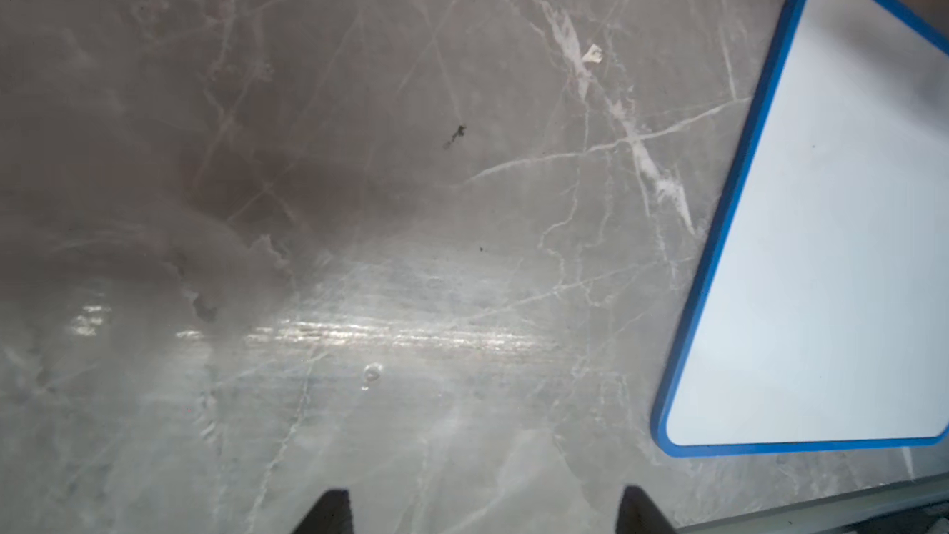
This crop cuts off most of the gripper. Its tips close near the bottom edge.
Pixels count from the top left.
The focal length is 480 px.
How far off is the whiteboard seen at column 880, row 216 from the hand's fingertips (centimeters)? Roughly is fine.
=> about 27cm
